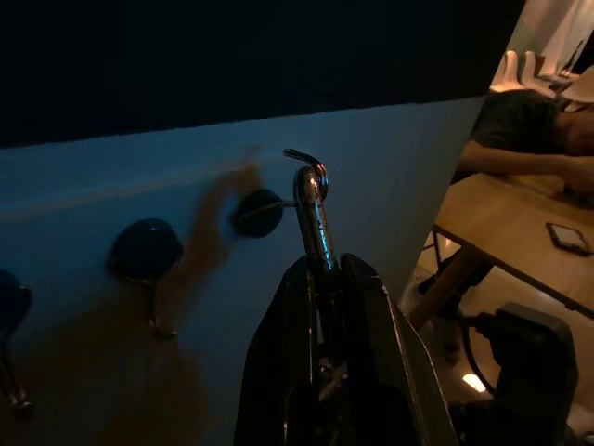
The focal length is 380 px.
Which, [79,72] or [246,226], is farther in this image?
[246,226]

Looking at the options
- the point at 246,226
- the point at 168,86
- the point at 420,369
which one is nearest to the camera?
the point at 420,369

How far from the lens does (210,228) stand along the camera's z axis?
128mm

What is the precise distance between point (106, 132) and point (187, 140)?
2.2 cm

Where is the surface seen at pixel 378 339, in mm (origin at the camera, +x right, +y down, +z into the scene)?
(16, 24, 75)

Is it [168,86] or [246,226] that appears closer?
[168,86]

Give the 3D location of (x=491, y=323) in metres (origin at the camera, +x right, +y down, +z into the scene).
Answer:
(0.136, 0.073, 0.266)

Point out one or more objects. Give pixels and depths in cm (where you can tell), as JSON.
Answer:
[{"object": "wooden table", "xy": [520, 252]}, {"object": "phone", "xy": [568, 238], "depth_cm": 77.8}, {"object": "silver carabiner", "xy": [314, 209], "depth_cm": 10.1}, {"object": "person", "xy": [529, 129]}]

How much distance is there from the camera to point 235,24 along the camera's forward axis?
0.326 ft

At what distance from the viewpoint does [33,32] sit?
0.241ft

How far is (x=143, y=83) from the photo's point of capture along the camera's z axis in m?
0.091

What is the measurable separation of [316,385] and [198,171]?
73 mm

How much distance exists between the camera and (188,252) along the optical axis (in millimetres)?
127

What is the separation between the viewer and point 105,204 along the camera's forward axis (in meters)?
0.100

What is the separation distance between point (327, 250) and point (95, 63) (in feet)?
0.229

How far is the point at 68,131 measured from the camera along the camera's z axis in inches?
3.38

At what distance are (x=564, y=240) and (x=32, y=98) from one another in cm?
91.7

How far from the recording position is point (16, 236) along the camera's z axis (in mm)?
89
